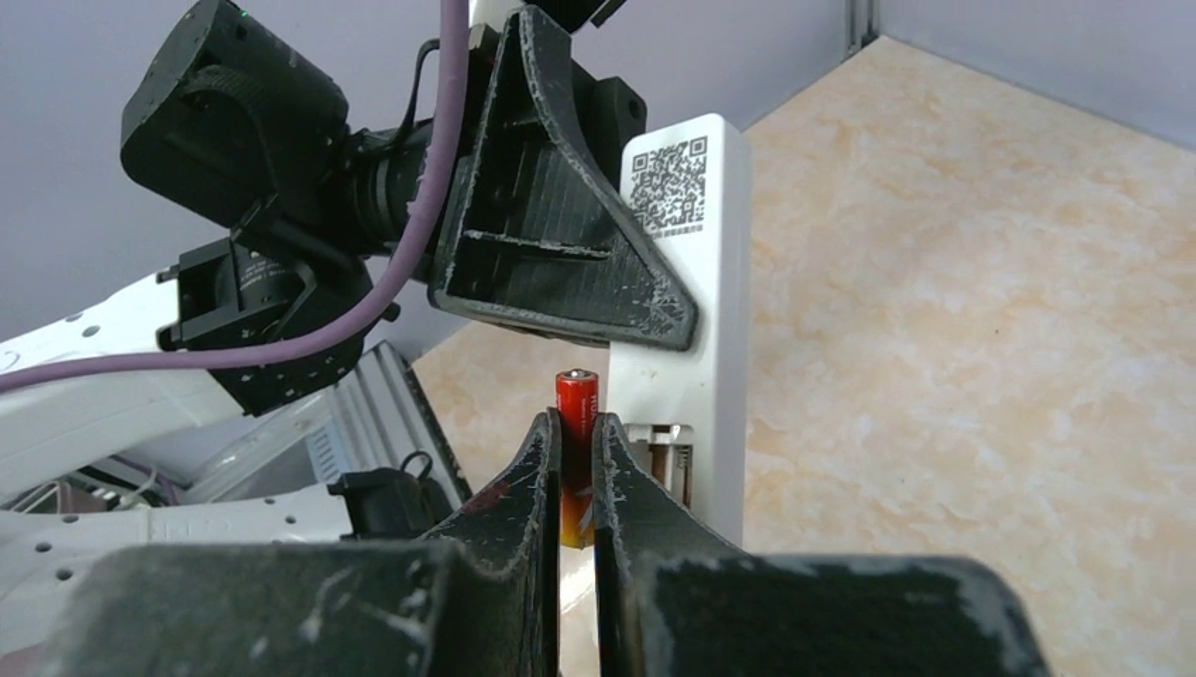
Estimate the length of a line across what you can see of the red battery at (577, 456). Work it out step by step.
Actual size ~ 4.3 cm
Edge pixels: (577, 368), (577, 547)
Apparent size = 547 - 368 = 179 px
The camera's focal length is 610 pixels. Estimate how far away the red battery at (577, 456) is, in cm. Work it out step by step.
Distance from the camera = focal length * actual size / apparent size = 610 * 4.3 / 179 = 14.7 cm
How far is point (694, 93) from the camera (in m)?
0.728
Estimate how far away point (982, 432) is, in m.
0.464
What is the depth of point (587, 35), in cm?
61.7
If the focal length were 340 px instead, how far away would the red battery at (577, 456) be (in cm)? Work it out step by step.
Distance from the camera = focal length * actual size / apparent size = 340 * 4.3 / 179 = 8.2 cm
